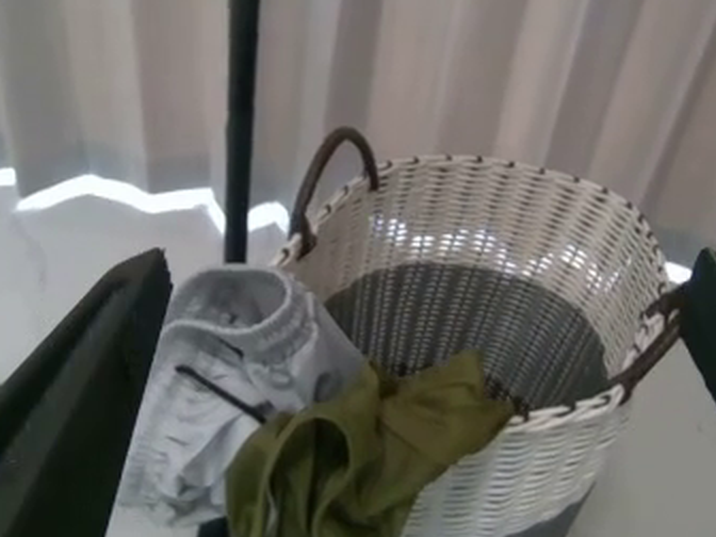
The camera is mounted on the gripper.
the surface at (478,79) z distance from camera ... 128.8 centimeters.
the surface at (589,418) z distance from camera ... 47.1 centimeters.
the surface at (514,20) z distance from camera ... 122.6 centimeters.
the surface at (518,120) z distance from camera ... 133.0 centimeters.
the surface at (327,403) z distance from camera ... 40.5 centimeters.
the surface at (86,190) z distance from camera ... 141.4 centimeters.
